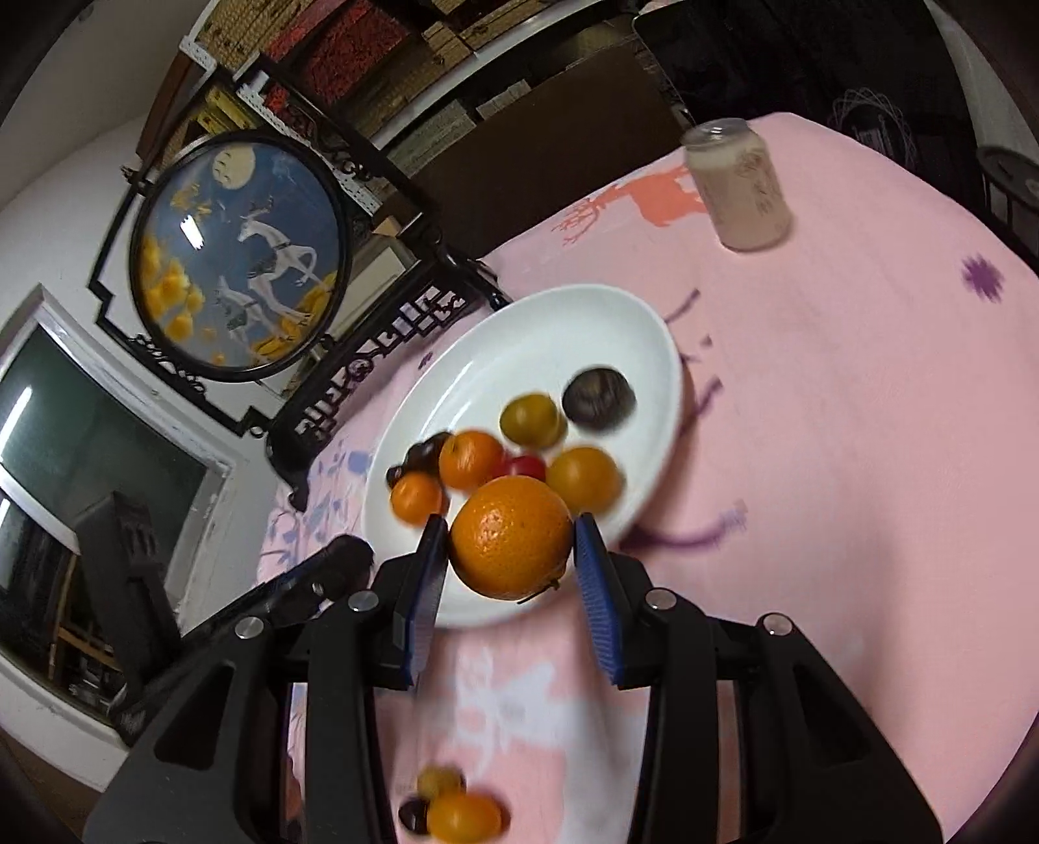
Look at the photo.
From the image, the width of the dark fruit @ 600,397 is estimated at four centimetres.
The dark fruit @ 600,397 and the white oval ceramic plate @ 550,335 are eleven centimetres apart.
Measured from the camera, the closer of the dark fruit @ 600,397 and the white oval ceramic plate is the dark fruit.
